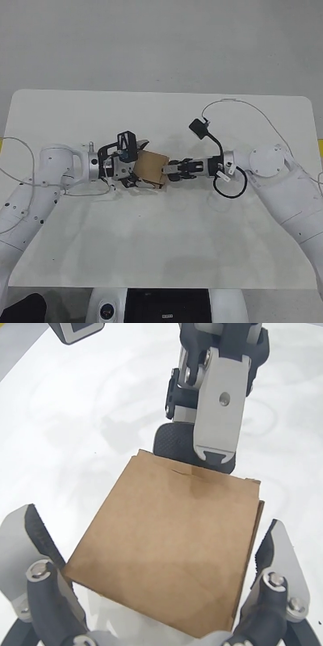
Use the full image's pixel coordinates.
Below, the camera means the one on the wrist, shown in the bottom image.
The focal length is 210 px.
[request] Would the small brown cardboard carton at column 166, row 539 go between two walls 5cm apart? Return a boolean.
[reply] False
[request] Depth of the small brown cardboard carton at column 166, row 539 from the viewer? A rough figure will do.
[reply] 4in
